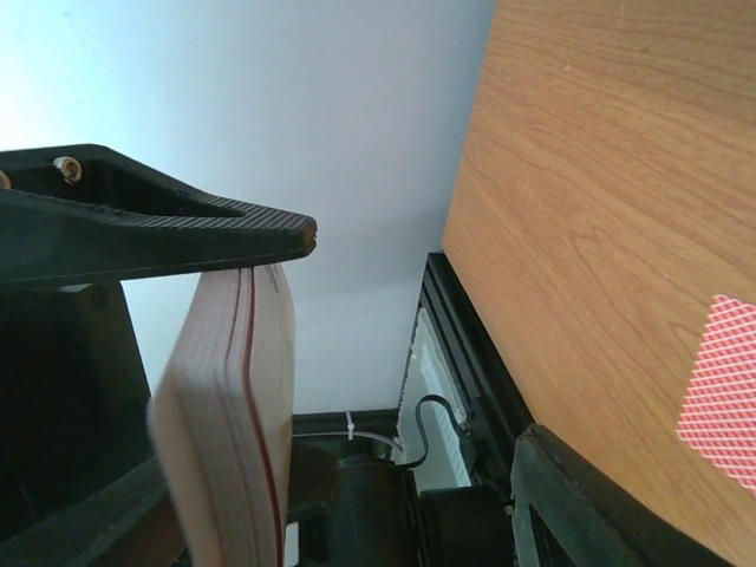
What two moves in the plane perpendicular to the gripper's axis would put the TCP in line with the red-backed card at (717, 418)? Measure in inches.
right 5.0, down 2.0
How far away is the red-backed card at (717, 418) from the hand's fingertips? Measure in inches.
5.9
